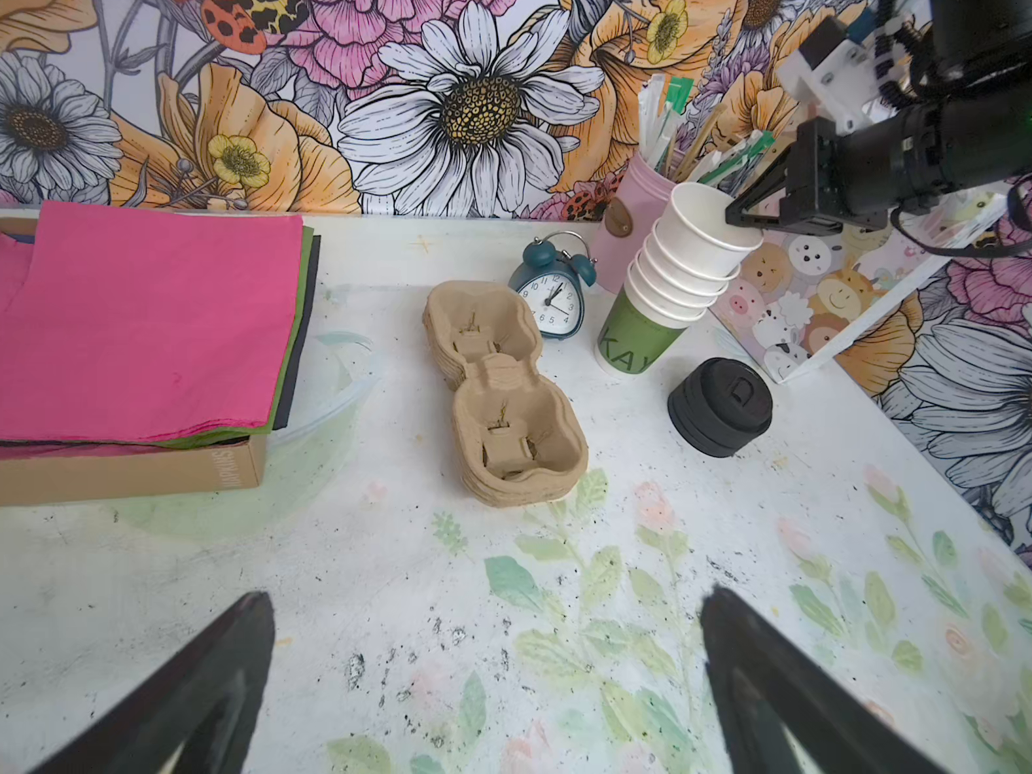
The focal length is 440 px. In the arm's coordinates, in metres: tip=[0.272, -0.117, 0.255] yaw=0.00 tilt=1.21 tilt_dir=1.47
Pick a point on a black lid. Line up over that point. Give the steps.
Black lid: at (722, 399)
Where the gripper would land: (384, 734)
Error right in the picture ≈ 0.303 m
Error up in the picture ≈ 0.255 m
Picture right, in the arm's axes = (cos(yaw), sin(yaw)) = (cos(0.00), sin(0.00)) = (1.000, 0.000)
Picture up, in the arm's axes = (-sin(yaw), cos(yaw)) = (0.000, 1.000)
Move = error right * picture right + error up * picture up = 0.303 * (1.000, 0.000) + 0.255 * (0.000, 1.000) = (0.303, 0.255) m
New position = tip + move = (0.272, -0.117) + (0.303, 0.255) = (0.575, 0.138) m
Length of the move = sqrt(0.303^2 + 0.255^2) = 0.396 m
Lined up already (within 0.02 m)? 0.396 >= 0.02, so no
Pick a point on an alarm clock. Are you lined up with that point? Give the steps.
Alarm clock: at (551, 271)
Where the gripper would land: (384, 734)
Error right in the picture ≈ 0.114 m
Error up in the picture ≈ 0.356 m
Picture right, in the arm's axes = (cos(yaw), sin(yaw)) = (cos(0.00), sin(0.00)) = (1.000, 0.000)
Picture up, in the arm's axes = (-sin(yaw), cos(yaw)) = (0.000, 1.000)
Move = error right * picture right + error up * picture up = 0.114 * (1.000, 0.000) + 0.356 * (0.000, 1.000) = (0.114, 0.356) m
New position = tip + move = (0.272, -0.117) + (0.114, 0.356) = (0.386, 0.239) m
Length of the move = sqrt(0.114^2 + 0.356^2) = 0.374 m
Lined up (within 0.02 m)? 0.374 >= 0.02, so no
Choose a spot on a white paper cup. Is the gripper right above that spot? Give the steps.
White paper cup: at (709, 246)
Where the gripper would land: (384, 734)
Error right in the picture ≈ 0.217 m
Error up in the picture ≈ 0.302 m
Picture right, in the arm's axes = (cos(yaw), sin(yaw)) = (cos(0.00), sin(0.00)) = (1.000, 0.000)
Picture up, in the arm's axes = (-sin(yaw), cos(yaw)) = (0.000, 1.000)
Move = error right * picture right + error up * picture up = 0.217 * (1.000, 0.000) + 0.302 * (0.000, 1.000) = (0.217, 0.302) m
New position = tip + move = (0.272, -0.117) + (0.217, 0.302) = (0.489, 0.185) m
Length of the move = sqrt(0.217^2 + 0.302^2) = 0.372 m
Lined up (within 0.02 m)? 0.372 >= 0.02, so no
